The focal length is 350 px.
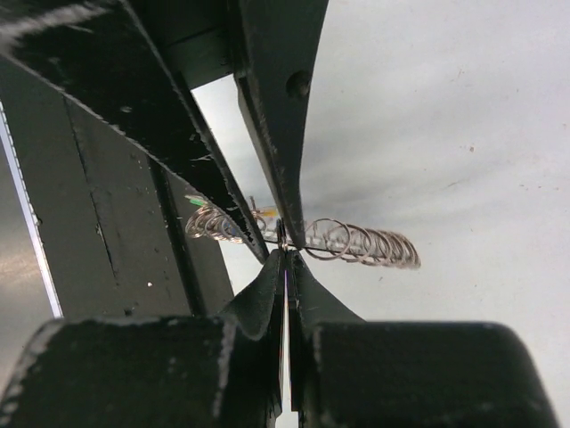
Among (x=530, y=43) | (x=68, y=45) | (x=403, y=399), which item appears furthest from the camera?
(x=530, y=43)

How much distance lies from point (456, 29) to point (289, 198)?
0.292 m

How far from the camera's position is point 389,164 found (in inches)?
12.59

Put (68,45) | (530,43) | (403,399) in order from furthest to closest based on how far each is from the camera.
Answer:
1. (530,43)
2. (68,45)
3. (403,399)

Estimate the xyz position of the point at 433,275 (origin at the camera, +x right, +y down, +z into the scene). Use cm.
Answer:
(13.4, 5.5, 32.2)

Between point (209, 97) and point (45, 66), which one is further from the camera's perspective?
point (209, 97)

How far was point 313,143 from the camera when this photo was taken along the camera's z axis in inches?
12.63

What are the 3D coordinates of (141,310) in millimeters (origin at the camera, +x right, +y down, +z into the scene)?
(-140, 89, 327)

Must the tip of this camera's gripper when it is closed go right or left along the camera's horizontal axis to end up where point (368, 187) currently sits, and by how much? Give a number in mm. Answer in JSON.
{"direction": "right", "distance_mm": 74}

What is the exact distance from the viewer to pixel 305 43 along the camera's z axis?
0.084 m

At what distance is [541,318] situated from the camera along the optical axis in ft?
1.053

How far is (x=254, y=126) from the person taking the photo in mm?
105

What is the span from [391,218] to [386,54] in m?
0.150

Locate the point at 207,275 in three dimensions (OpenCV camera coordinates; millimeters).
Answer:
(-77, 57, 331)

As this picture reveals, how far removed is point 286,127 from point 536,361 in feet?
1.172

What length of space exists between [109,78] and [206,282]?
281mm

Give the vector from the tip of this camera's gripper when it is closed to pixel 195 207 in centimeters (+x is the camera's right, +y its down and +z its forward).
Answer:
(-8.7, -2.5, 18.0)

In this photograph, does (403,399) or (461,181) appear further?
(461,181)

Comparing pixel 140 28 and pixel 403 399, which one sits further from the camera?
pixel 140 28

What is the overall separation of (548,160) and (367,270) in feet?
0.640

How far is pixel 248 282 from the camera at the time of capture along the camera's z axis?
1.074 ft

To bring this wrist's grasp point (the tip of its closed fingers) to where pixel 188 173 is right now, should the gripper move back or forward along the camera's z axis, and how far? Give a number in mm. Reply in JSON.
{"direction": "back", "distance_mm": 46}

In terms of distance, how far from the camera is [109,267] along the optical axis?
1.068ft

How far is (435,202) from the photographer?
1.050 ft

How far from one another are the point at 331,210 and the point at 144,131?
0.248m

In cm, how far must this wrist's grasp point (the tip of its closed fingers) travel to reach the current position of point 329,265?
18.0

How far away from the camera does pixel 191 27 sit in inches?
3.27
